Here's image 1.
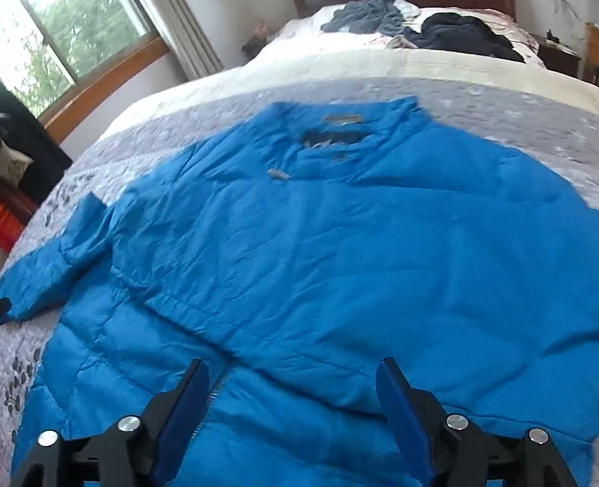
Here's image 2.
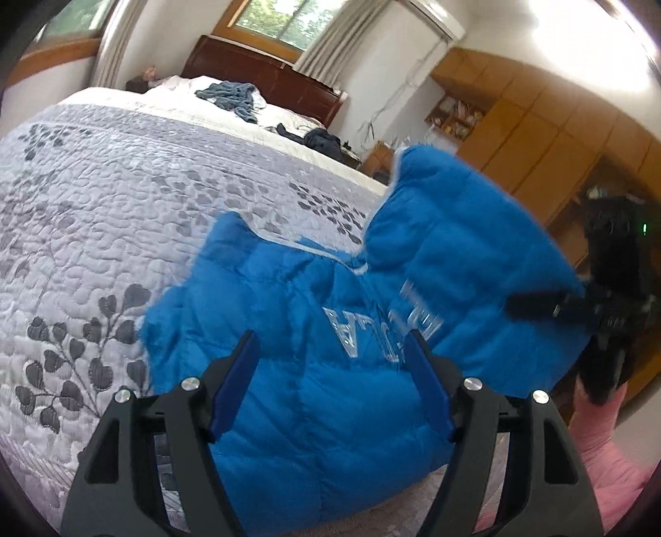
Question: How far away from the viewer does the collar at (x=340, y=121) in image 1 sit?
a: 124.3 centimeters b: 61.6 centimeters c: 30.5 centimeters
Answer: c

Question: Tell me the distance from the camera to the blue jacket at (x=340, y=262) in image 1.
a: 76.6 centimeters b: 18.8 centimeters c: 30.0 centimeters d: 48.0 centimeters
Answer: b

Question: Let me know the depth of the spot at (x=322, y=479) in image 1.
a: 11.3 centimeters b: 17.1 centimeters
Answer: a

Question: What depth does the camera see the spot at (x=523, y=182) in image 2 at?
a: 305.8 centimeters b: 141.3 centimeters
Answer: b

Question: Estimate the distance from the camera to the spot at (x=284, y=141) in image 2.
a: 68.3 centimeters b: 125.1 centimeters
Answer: a

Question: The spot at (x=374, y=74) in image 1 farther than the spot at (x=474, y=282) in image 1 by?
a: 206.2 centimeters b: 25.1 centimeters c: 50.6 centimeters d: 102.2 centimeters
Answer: b

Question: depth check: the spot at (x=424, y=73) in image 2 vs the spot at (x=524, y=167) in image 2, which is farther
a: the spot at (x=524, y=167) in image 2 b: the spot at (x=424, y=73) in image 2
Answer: b

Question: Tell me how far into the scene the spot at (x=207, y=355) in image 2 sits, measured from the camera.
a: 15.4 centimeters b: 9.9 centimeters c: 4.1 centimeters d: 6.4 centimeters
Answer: a

